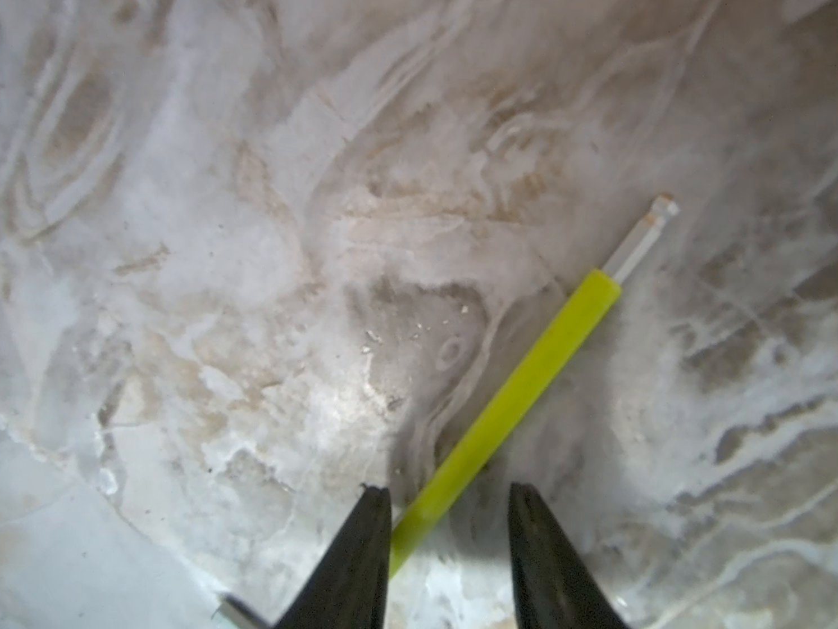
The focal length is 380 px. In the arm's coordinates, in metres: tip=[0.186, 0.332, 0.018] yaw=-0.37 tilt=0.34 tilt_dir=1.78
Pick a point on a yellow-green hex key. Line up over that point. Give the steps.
Yellow-green hex key: at (509, 392)
Going straight down, the gripper lands at: (453, 506)
Error right in the picture ≈ 0.013 m
Error up in the picture ≈ 0.029 m
Picture right, in the arm's axes = (cos(yaw), sin(yaw)) = (cos(-0.37), sin(-0.37)) = (0.932, -0.362)
Picture up, in the arm's axes = (-sin(yaw), cos(yaw)) = (0.362, 0.932)
Move = error right × picture right + error up × picture up = 0.013 × (0.932, -0.362) + 0.029 × (0.362, 0.932) = (0.023, 0.022) m
Target = tip + move = (0.186, 0.332) + (0.023, 0.022) = (0.209, 0.354) m
Distance to move = √(0.023² + 0.022²) = 0.032 m
Lined up already (within 0.02 m)? 0.032 ≥ 0.02, so no
